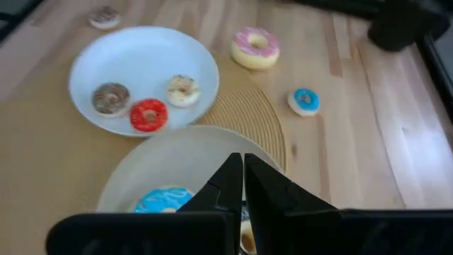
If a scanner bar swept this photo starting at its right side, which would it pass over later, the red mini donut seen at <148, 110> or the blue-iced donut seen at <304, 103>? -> The red mini donut.
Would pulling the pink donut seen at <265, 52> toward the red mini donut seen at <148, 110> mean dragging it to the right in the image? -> No.
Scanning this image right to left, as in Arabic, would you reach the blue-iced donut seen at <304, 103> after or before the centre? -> Before.
